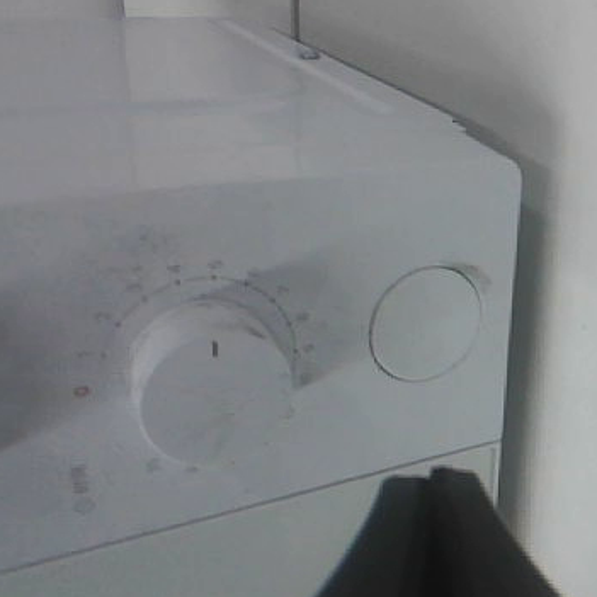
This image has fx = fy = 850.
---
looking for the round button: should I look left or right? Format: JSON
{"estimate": "right"}

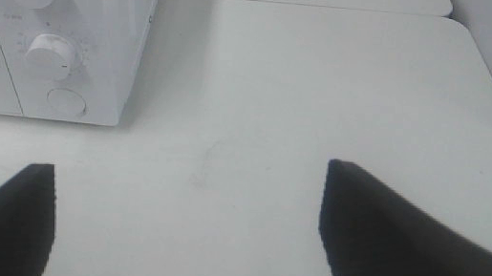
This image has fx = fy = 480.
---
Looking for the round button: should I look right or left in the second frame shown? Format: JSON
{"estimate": "left"}

